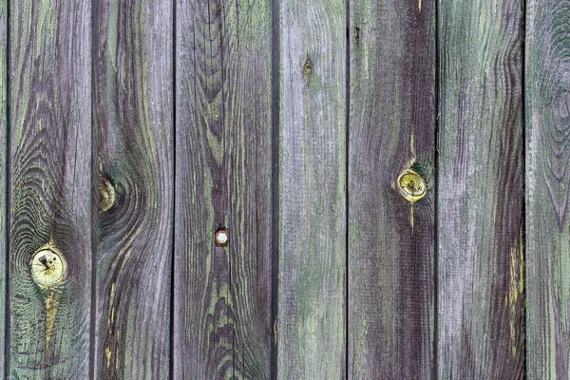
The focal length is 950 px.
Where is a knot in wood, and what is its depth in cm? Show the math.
Position in the image: (47, 267)
Opposite edges: (46, 287), (49, 246)
Apparent size = √((49 - 46)² + (287 - 246)²) = 41 px
True size ≈ 5.3 cm
Distance from the camera = focal length · true size / apparent size = 950 · 5.3 / 41 = 122.8 cm
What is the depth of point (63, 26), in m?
1.240
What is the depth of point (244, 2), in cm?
123.7
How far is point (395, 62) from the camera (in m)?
1.232
